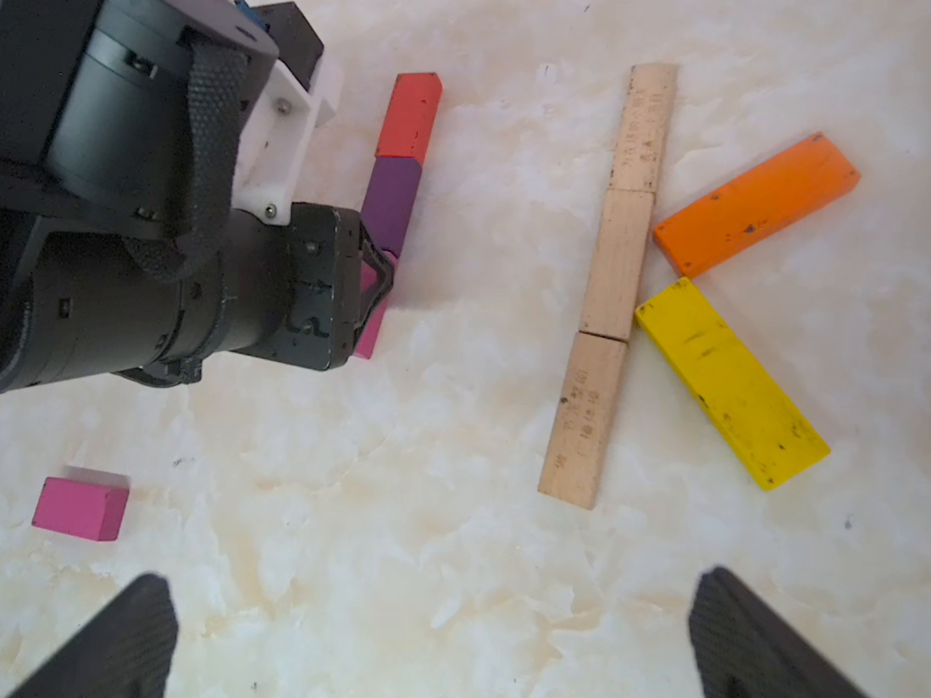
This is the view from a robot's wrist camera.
Is the width of the orange bar at column 756, row 204 above 1 cm?

yes

I want to know how far the orange bar at column 756, row 204 is from the camera.

27.8 cm

How far into the scene is the loose pink block, counting from the camera?

35.7 cm

How far is the yellow bar at column 730, row 383 from where the picture was taken?

25.6 cm

